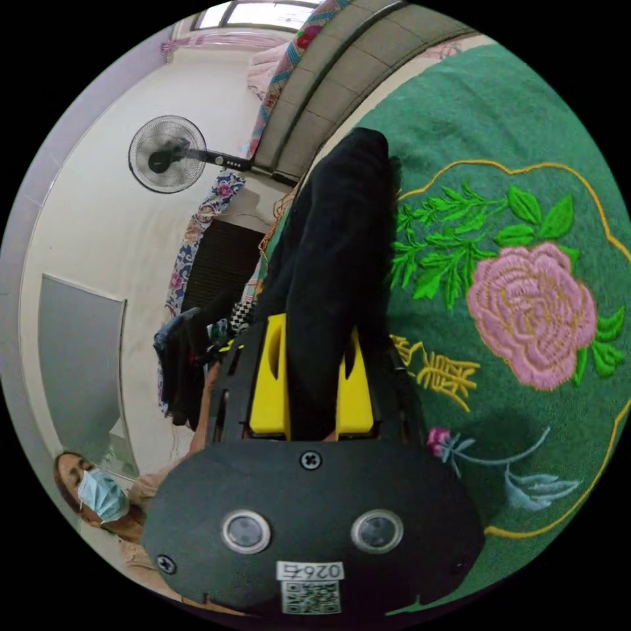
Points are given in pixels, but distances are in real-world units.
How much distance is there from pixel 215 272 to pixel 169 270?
367mm

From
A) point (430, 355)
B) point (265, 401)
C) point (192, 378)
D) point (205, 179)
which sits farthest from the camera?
point (205, 179)

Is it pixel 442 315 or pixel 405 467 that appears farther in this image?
pixel 442 315

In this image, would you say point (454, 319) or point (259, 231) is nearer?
point (454, 319)

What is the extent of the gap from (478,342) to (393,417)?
5.7 centimetres

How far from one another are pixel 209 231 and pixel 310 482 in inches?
53.54

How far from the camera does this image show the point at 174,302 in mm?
990

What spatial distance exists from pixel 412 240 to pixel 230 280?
1.207 metres

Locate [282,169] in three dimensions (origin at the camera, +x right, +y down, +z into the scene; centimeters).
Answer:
(-25.3, -110.7, 108.4)

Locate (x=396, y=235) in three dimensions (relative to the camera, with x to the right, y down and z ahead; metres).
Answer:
(0.062, -0.065, 0.127)

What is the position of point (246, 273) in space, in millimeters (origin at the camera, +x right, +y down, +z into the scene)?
(-474, -310, 1155)

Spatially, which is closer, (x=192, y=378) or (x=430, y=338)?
(x=430, y=338)

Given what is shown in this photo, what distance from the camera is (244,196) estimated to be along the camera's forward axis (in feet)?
3.730

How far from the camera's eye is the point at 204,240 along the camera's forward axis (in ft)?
3.320

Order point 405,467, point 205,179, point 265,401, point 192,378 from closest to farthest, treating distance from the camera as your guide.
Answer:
point 405,467 < point 265,401 < point 192,378 < point 205,179

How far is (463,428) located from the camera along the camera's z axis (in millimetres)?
65

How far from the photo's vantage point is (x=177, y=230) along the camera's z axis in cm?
99.0

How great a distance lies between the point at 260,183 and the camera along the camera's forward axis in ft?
3.869

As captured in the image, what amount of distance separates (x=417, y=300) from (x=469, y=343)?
0.042 metres

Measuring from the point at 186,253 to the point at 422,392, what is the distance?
53.31 inches

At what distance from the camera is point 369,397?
6.9cm

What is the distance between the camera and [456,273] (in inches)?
3.33

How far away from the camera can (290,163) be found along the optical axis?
101.1cm
